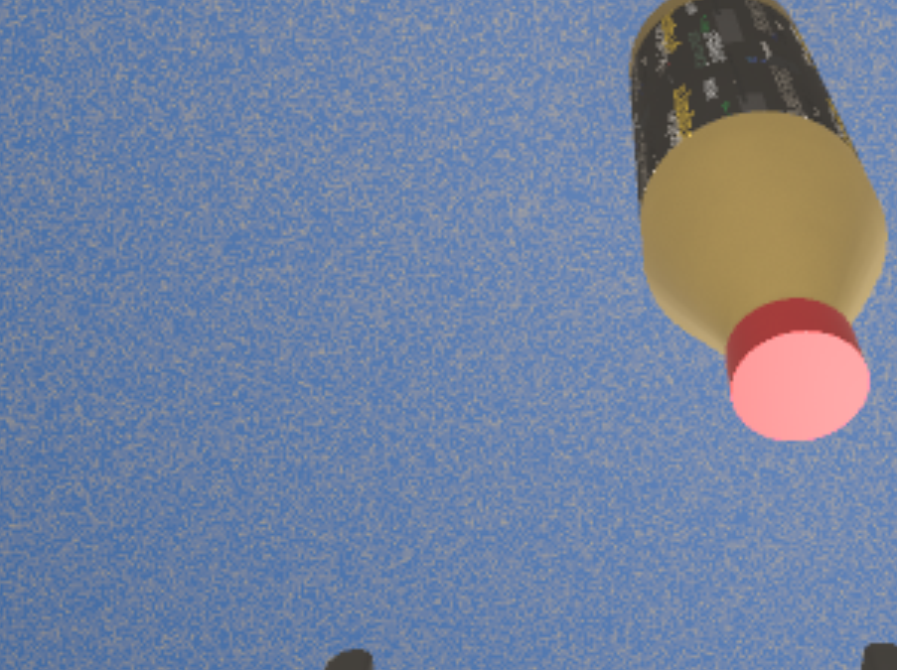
Relative to my fingertips, how far to the side is point <73, 445>?
A. left: 9 inches
B. right: 9 inches
Answer: A
If the hand keeps moving straight where it points, how far until the fingertips are level with the bottle located at <755, 206>? I need it in inches. A rough figure will do.
Answer: 6 inches
To center the gripper on the bottle located at <755, 206>, go left or right?
A. left
B. right
Answer: B
Give the along-axis distance from the fingertip plane to point <73, 445>.
A. 12 inches
B. 2 inches
C. 7 inches
D. 4 inches
Answer: A
